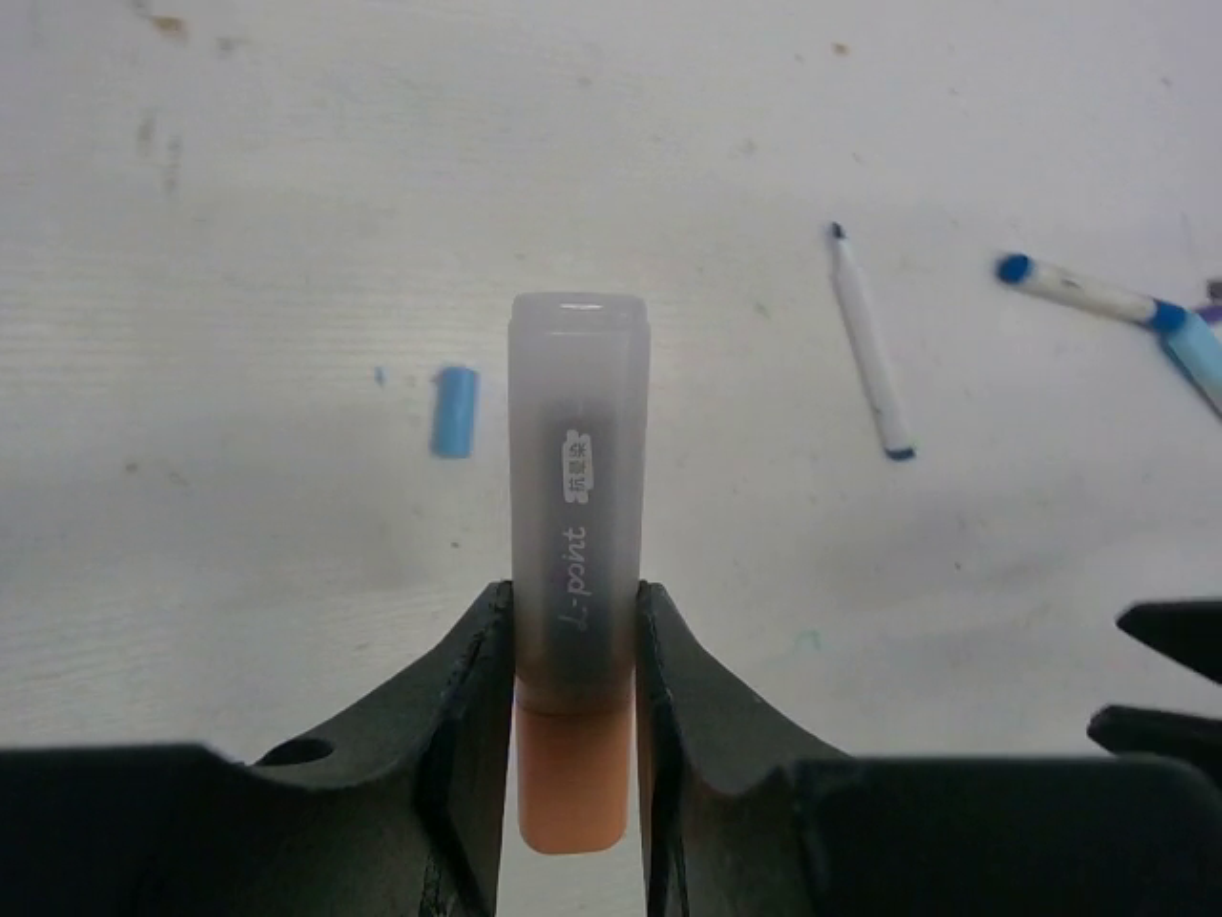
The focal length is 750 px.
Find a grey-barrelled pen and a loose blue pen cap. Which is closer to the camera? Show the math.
Grey-barrelled pen: at (577, 497), depth ≈ 11.5 cm
Loose blue pen cap: at (455, 413), depth ≈ 25.3 cm
Depths: 11.5 < 25.3
Closer: grey-barrelled pen
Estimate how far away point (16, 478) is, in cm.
20.8
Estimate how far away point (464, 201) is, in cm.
25.9
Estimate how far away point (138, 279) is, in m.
0.219
